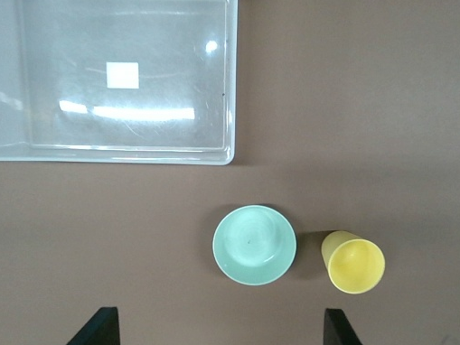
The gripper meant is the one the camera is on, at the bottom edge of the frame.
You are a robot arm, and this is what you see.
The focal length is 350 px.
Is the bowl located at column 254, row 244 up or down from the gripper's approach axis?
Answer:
Shift down.
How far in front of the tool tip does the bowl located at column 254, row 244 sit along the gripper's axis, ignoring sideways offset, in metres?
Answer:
It's 0.383 metres.
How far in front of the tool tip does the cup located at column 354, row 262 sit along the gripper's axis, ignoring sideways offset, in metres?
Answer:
It's 0.364 metres.
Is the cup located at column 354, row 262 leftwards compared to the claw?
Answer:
nope
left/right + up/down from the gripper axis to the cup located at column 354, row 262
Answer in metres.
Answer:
It's 0.179 metres to the right and 0.069 metres down.
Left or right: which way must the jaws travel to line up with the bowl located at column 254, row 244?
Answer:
The bowl located at column 254, row 244? right.
